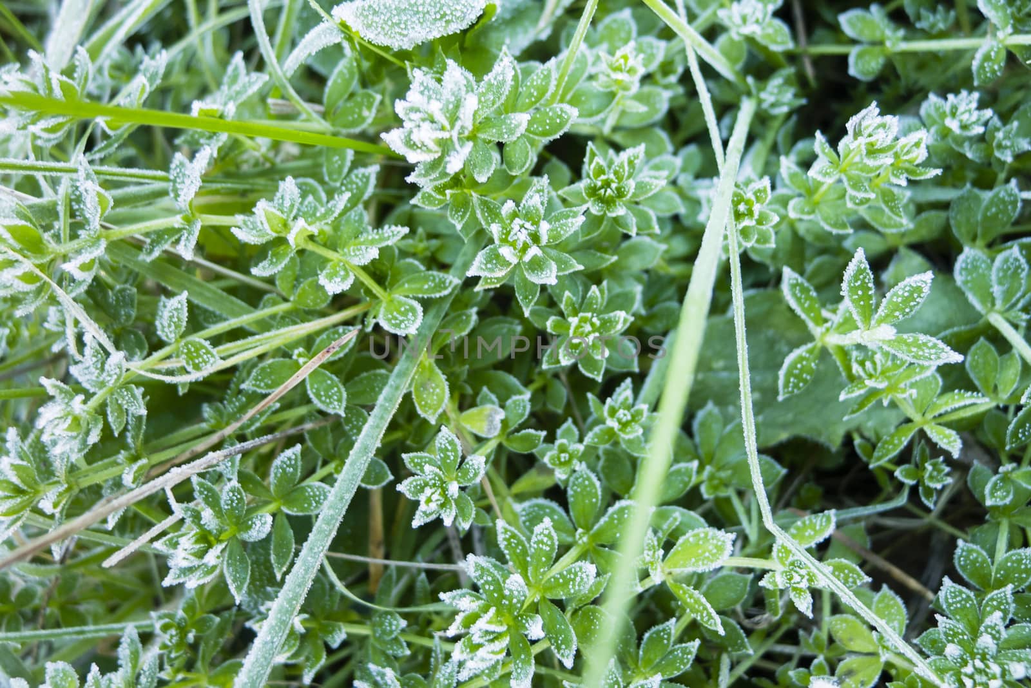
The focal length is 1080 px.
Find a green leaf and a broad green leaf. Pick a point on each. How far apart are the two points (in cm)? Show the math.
Green leaf: at (859, 290), depth ~ 16.4 cm
Broad green leaf: at (700, 550), depth ~ 16.2 cm
Difference in the image plane ~ 4.6 cm
Depth difference = 16.4 - 16.2 = 0.2 cm
Total distance = sqrt(difference in the image plane**2 + depth difference**2) = sqrt(4.6**2 + 0.2**2) = 4.6 cm
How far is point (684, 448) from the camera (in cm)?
18.9
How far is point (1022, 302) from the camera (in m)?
0.179
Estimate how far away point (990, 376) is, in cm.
17.8
